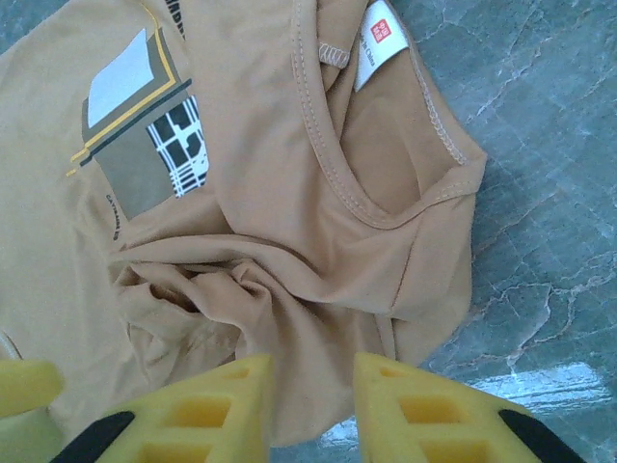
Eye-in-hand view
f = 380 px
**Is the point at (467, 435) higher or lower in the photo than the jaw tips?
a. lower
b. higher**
a.

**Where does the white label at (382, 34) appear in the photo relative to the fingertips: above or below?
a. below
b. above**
b.

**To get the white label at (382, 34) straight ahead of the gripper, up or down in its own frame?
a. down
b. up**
b.

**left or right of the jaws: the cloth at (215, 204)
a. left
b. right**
a.

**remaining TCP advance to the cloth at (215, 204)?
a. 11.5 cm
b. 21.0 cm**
a.

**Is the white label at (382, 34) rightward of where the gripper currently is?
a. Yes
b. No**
a.

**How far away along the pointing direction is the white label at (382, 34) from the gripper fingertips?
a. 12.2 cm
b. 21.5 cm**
a.

